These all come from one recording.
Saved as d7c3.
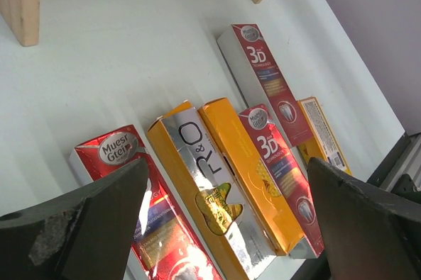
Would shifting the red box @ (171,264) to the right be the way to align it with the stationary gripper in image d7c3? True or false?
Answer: True.
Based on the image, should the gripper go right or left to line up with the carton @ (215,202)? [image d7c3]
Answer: Left.
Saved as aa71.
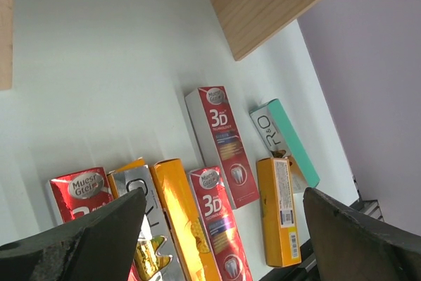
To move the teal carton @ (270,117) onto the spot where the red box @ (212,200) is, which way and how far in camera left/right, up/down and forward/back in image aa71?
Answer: Left by 10.1 cm / down by 13.6 cm / back by 11.1 cm.
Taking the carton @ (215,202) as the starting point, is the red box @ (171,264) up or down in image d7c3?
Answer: Down.
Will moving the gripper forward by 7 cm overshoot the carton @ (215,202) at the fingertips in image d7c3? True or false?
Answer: True.
